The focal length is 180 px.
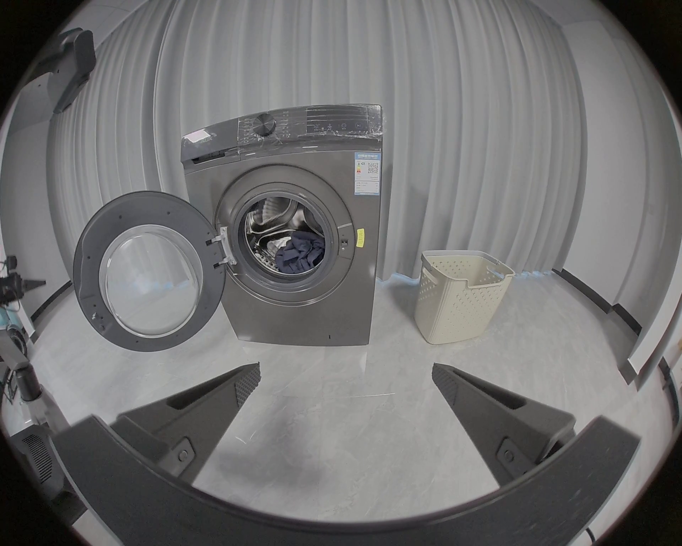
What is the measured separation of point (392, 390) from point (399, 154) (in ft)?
3.629

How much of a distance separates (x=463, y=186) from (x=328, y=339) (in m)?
1.149

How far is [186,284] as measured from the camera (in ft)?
1.335

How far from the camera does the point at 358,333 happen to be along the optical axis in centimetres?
71.7

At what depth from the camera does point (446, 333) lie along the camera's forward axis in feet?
2.323

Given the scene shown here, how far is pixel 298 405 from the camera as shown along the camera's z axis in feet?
1.761

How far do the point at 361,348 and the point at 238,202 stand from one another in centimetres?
71.8

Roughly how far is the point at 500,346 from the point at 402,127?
48.04 inches

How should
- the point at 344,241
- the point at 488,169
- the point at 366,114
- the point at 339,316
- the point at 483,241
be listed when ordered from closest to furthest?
the point at 366,114, the point at 344,241, the point at 339,316, the point at 488,169, the point at 483,241

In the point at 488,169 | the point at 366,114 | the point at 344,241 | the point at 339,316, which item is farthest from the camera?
the point at 488,169

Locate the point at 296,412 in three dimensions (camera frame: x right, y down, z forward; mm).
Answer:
(-151, 469, 512)

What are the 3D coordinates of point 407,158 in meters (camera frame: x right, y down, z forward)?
(0.369, -0.637, 0.896)

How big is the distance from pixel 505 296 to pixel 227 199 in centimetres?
164.2

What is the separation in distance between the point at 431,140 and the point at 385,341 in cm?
109.1

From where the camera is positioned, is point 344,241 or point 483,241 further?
point 483,241

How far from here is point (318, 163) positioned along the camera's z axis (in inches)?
16.99

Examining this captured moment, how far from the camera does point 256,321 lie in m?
0.697

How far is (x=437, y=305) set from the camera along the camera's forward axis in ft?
2.184

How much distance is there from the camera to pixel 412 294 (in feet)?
3.618

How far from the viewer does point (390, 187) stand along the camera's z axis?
96.0 centimetres

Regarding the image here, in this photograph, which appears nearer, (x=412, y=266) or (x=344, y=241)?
(x=344, y=241)

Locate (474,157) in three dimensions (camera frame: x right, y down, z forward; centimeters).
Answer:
(79.8, -69.1, 84.7)

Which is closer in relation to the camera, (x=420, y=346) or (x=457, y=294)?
(x=457, y=294)
